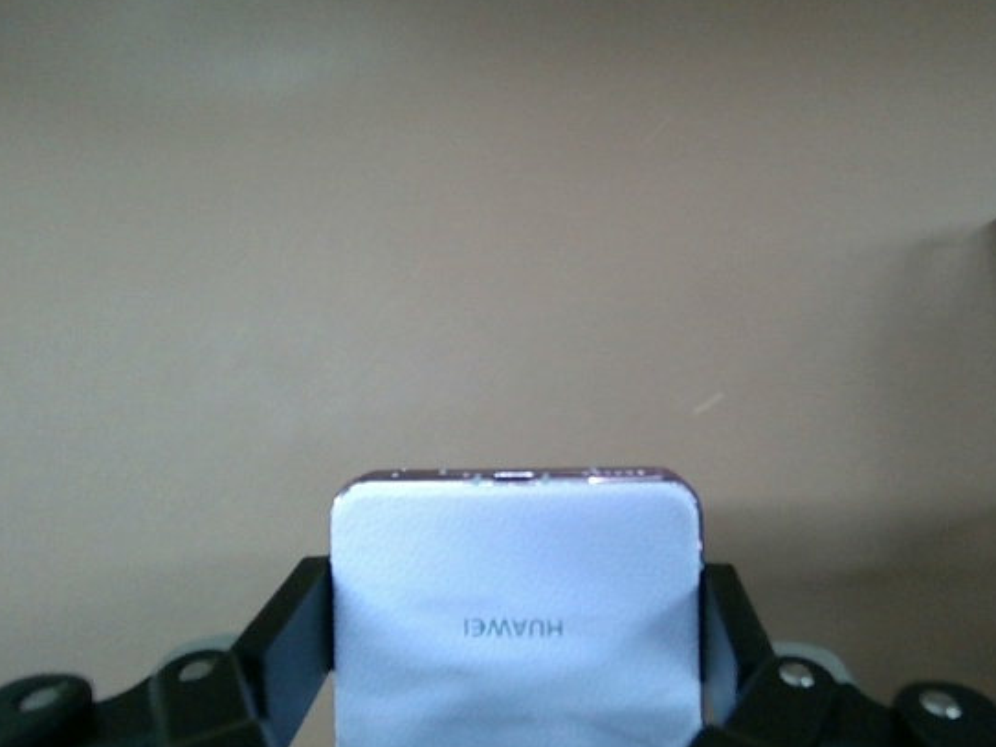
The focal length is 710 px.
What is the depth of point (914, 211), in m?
0.35
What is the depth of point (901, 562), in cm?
32.1
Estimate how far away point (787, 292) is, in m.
0.34
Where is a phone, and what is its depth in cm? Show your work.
Position in the image: (520, 606)
Endpoints: (334, 617), (699, 617)
Size in pixels = 699 - 334 = 365 px
True size: about 7.2 cm
Distance = focal length * true size / size in pixels = 710 * 7.2 / 365 = 14.0 cm
